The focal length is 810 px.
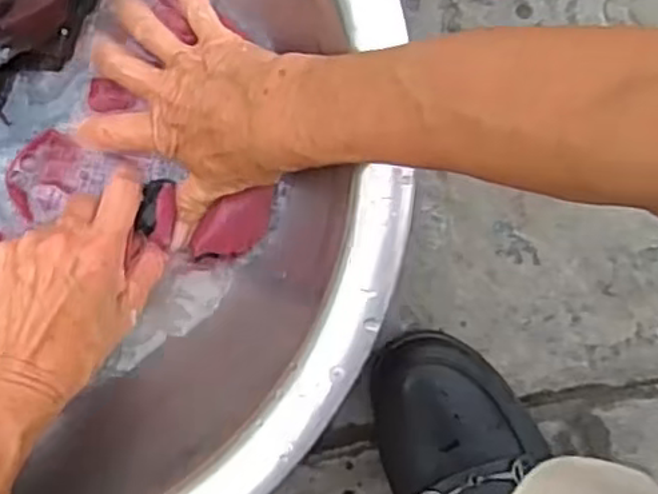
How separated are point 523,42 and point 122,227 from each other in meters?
0.228

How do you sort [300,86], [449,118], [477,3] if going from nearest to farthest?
[449,118]
[300,86]
[477,3]

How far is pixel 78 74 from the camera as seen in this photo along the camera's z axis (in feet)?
1.380

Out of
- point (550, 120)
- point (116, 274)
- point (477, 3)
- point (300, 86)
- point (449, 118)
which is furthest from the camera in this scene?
point (477, 3)

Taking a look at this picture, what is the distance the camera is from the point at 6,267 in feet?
1.319

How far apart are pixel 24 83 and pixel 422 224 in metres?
0.243

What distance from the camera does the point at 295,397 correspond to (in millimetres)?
381

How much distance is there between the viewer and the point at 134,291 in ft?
1.403

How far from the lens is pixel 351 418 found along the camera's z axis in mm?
510

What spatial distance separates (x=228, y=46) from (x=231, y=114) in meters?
0.053

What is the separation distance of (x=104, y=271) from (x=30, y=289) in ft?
0.122

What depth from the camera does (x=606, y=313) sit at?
0.521 metres

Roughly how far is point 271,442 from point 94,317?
0.106 m

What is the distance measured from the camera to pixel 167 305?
458 mm

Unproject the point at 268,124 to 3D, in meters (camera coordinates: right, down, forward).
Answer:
(-0.027, -0.054, 0.353)

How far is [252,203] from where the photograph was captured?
43.1 cm

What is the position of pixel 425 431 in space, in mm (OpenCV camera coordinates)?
(53, 101, 475)

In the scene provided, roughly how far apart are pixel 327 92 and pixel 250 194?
0.114 metres

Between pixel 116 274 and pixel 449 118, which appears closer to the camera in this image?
pixel 449 118

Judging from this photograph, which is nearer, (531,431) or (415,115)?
(415,115)

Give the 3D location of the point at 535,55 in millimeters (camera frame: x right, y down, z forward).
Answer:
(68, -63, 266)

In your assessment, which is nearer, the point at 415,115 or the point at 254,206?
the point at 415,115

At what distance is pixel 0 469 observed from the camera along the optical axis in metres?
0.360
